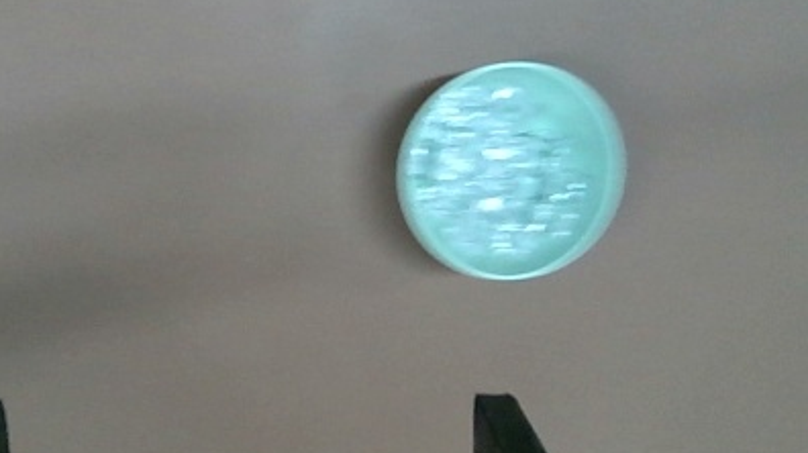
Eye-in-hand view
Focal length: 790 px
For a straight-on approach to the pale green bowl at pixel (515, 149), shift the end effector 6.2 in right and 0.1 in up.
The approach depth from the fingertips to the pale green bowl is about 13.9 in.
